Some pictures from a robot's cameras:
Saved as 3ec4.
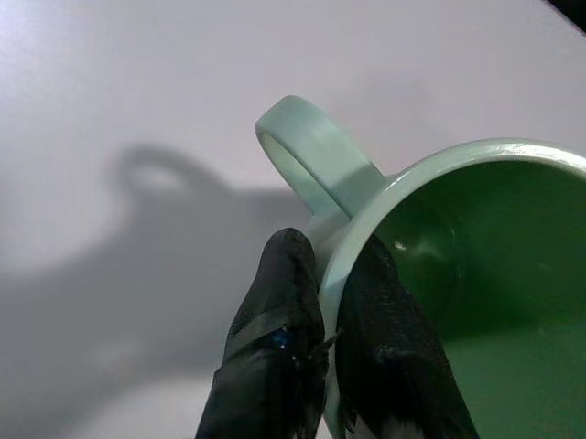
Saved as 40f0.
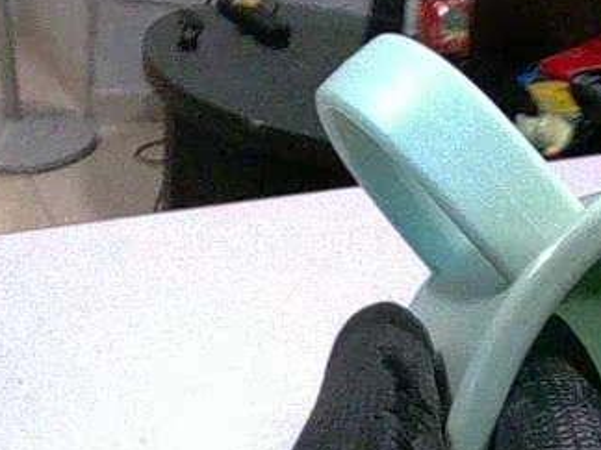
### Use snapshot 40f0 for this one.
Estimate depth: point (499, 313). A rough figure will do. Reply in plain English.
Roughly 3 in from the viewpoint.

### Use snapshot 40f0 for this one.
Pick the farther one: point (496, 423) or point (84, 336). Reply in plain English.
The farther one is point (84, 336).

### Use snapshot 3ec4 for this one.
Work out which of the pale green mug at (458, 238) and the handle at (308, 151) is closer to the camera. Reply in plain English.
The handle is closer.

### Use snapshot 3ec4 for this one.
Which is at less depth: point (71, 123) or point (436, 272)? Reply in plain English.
Closer: point (436, 272)

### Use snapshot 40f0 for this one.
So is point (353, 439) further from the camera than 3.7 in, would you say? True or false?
false

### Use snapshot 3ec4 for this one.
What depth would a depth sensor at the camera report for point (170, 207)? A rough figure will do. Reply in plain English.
Close to 8 in.

